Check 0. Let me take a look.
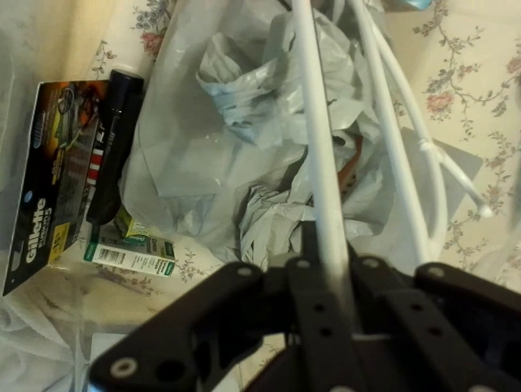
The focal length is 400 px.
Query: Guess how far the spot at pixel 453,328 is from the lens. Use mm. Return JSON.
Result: {"estimate_mm": 91}
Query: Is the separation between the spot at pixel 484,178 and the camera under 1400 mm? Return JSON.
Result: {"estimate": true}
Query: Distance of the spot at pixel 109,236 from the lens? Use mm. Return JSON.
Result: {"estimate_mm": 463}
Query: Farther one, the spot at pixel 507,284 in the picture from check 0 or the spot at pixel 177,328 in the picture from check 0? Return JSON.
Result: {"estimate": "spot at pixel 507,284 in the picture from check 0"}
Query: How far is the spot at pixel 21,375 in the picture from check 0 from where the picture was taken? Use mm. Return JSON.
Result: {"estimate_mm": 503}
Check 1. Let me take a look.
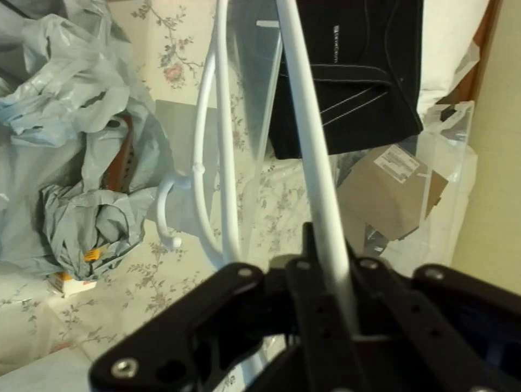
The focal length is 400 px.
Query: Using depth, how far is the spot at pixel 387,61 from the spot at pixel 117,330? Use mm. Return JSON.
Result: {"estimate_mm": 732}
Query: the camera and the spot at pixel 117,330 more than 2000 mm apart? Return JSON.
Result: {"estimate": false}
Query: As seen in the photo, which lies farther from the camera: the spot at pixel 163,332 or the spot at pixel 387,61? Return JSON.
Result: {"estimate": "spot at pixel 387,61"}
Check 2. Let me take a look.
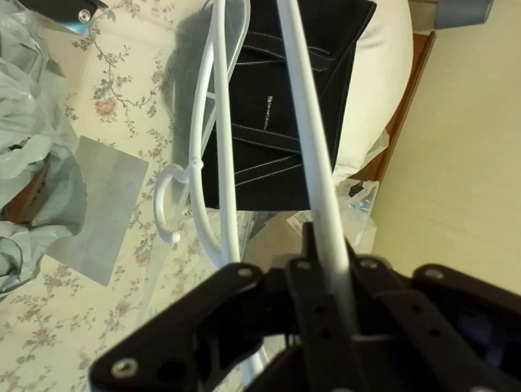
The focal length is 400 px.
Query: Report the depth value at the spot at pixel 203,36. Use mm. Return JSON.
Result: {"estimate_mm": 725}
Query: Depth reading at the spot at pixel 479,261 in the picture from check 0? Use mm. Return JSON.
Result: {"estimate_mm": 676}
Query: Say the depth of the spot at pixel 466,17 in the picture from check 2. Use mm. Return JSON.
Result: {"estimate_mm": 1659}
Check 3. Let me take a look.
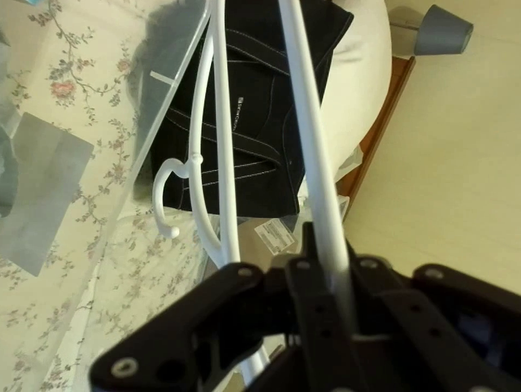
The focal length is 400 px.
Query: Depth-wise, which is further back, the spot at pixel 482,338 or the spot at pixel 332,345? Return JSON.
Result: {"estimate": "spot at pixel 482,338"}
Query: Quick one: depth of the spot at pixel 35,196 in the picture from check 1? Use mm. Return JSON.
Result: {"estimate_mm": 381}
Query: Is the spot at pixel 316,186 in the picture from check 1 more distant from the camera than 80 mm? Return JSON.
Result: {"estimate": true}
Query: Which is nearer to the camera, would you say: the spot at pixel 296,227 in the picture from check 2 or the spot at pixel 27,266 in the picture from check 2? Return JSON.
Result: {"estimate": "spot at pixel 27,266 in the picture from check 2"}
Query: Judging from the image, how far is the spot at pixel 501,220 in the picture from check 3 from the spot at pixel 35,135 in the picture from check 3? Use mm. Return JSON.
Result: {"estimate_mm": 1750}
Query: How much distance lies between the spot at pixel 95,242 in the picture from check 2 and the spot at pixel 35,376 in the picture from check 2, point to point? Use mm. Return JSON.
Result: {"estimate_mm": 391}
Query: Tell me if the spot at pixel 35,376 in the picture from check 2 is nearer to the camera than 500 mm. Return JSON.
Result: {"estimate": false}
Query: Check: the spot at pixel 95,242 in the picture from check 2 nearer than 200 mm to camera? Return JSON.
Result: {"estimate": false}
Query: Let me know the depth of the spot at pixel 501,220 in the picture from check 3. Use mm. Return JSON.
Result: {"estimate_mm": 1659}
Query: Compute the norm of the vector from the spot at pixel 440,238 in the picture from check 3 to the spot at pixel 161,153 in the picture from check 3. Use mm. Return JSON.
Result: {"estimate_mm": 1439}
